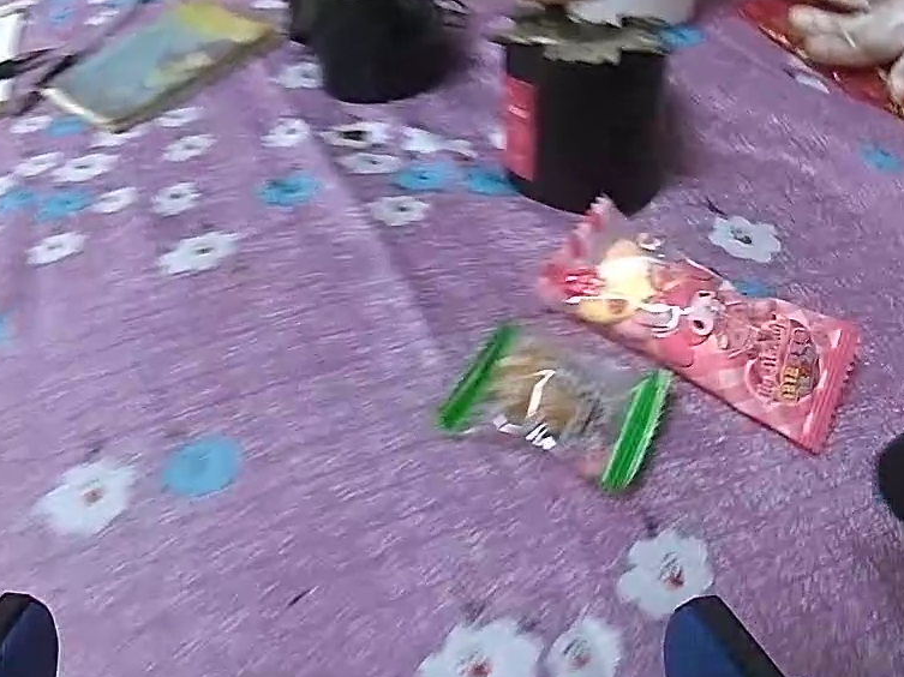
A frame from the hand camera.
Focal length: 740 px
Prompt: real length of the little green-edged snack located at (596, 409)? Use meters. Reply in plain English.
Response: Roughly 0.053m at its longest.

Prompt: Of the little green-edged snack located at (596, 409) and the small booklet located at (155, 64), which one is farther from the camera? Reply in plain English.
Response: My answer is the small booklet.

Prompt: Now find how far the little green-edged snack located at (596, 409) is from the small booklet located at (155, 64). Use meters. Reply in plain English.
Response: Roughly 0.287m.

